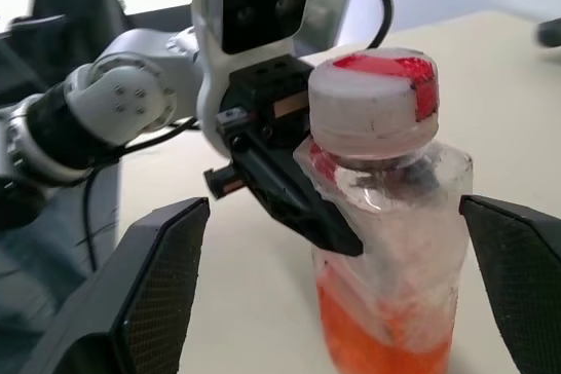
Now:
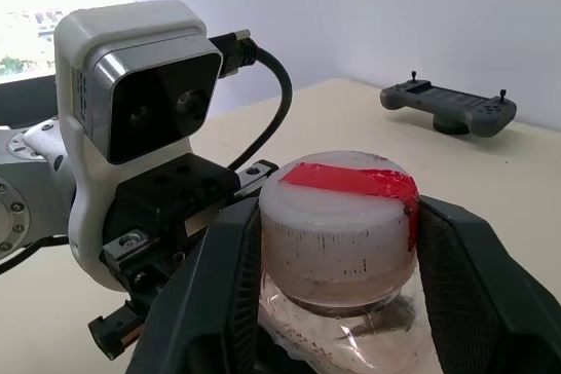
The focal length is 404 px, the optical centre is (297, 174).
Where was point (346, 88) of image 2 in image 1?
[501, 22]
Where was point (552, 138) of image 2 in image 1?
out of view
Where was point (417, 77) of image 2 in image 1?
out of view
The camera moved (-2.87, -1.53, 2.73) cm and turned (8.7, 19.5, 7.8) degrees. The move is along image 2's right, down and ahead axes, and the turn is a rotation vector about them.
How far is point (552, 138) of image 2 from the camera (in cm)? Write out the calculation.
In image 1: out of view, so can't triangulate
Depth ≈ 57.5 cm
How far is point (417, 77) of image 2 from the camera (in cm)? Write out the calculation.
In image 1: out of view, so can't triangulate
Depth ≈ 74.0 cm
